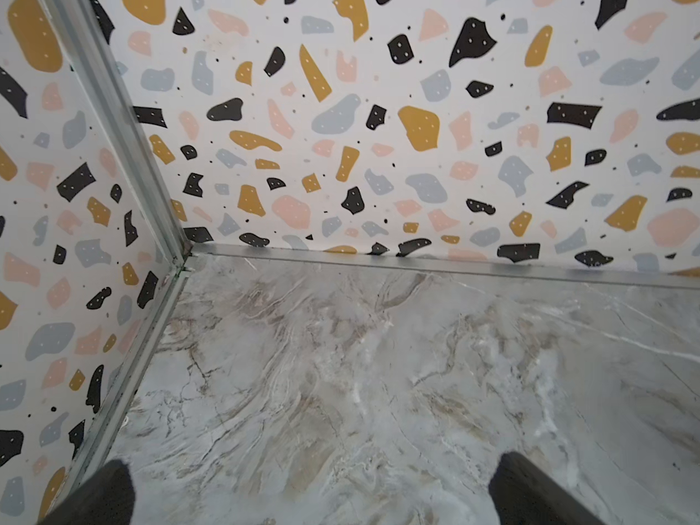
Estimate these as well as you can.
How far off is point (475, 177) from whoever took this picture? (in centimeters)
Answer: around 48.9 cm
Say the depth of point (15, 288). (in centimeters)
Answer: around 33.3 cm
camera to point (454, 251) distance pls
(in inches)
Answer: around 22.7 in
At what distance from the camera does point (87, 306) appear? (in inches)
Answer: around 16.7 in
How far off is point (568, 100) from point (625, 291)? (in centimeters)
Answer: around 25.7 cm
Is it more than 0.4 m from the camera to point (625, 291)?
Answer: yes
